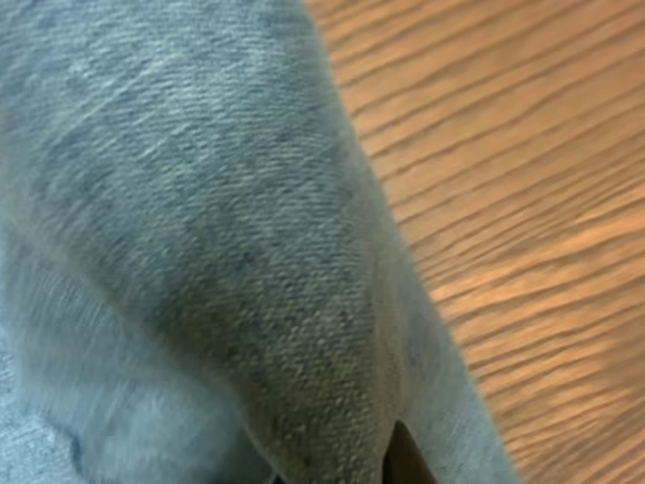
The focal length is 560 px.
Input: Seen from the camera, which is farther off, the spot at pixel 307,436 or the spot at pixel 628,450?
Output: the spot at pixel 628,450
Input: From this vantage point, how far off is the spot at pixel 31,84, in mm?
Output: 201 mm.
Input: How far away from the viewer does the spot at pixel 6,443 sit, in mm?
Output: Maybe 184 mm.
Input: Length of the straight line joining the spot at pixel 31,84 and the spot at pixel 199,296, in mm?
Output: Approximately 100 mm.
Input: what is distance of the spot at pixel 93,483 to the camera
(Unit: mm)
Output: About 181 mm from the camera.
